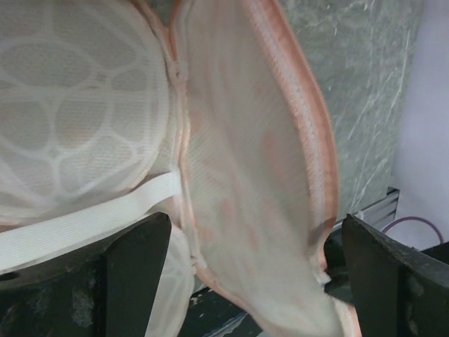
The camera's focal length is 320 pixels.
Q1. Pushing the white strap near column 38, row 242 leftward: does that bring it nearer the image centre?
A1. no

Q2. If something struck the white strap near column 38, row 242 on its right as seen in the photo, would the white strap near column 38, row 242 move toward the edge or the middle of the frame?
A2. the edge

